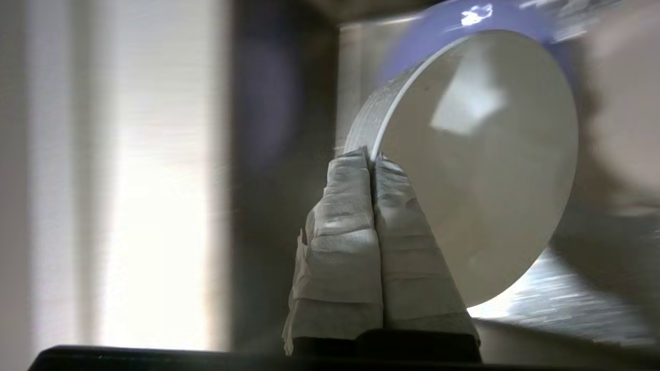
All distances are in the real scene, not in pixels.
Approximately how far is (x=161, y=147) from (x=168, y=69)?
2.88 inches

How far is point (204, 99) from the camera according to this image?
307 mm

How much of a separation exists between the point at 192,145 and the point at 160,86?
0.231ft

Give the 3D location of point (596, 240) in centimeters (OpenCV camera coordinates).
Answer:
(27.8, 5.7, 35.2)

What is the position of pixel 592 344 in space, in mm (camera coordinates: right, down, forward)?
(277, 167, 356)

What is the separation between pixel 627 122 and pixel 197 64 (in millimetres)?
404

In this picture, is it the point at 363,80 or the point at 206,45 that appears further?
the point at 363,80

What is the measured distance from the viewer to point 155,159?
1.090ft

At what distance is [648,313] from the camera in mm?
335

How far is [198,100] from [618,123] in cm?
39.6

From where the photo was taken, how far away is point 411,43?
39.1 cm

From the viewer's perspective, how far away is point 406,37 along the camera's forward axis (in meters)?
0.395

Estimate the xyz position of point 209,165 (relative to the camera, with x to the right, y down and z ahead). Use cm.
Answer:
(-10.8, -1.8, 30.8)

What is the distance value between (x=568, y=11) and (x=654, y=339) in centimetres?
33.6

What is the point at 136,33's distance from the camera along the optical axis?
0.339 m

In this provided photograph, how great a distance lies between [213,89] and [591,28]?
14.20 inches

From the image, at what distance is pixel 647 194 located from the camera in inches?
12.65

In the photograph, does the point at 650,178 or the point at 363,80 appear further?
the point at 363,80

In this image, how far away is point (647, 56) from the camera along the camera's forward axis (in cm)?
30.8

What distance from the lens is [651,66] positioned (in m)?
0.307
